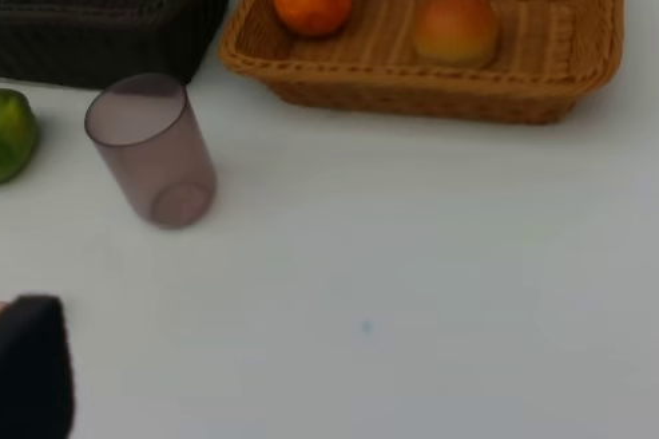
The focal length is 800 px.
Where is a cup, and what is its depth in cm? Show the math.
Location: (154, 147)
Endpoints: (120, 80), (192, 224)
Size in pixels = sqrt((192 - 120)**2 + (224 - 80)**2) = 161 px
Real size ~ 11.3 cm
Distance = focal length * real size / size in pixels = 800 * 11.3 / 161 = 56.1 cm
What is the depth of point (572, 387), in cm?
45.5
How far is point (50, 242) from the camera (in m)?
0.59
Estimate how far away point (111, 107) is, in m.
0.55
